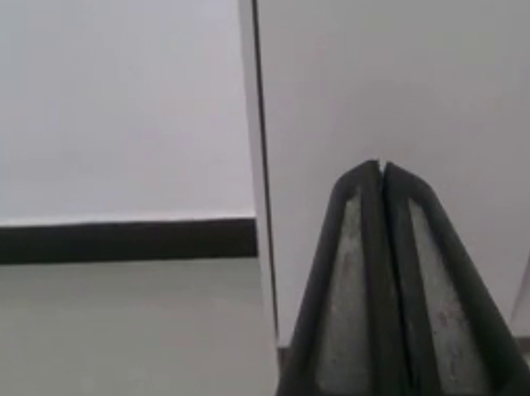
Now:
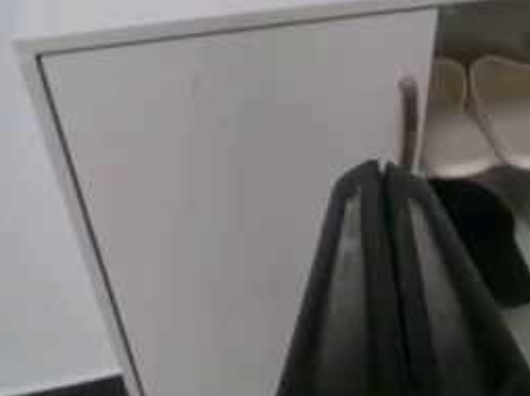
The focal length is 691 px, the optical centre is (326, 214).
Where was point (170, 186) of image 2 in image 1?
out of view
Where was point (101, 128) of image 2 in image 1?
out of view
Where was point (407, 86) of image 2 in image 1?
out of view
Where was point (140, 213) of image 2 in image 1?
out of view
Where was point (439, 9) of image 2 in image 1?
out of view
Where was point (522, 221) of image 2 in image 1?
out of view
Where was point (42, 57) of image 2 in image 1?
out of view
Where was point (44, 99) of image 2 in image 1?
out of view
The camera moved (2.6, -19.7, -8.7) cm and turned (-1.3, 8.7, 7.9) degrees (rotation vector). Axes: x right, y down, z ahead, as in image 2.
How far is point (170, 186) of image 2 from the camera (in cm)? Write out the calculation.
Same point in image 1: out of view, so can't triangulate
Depth by eye ≈ 40.3 cm
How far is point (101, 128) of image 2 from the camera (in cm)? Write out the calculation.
Same point in image 1: out of view, so can't triangulate
Depth by eye ≈ 36.2 cm
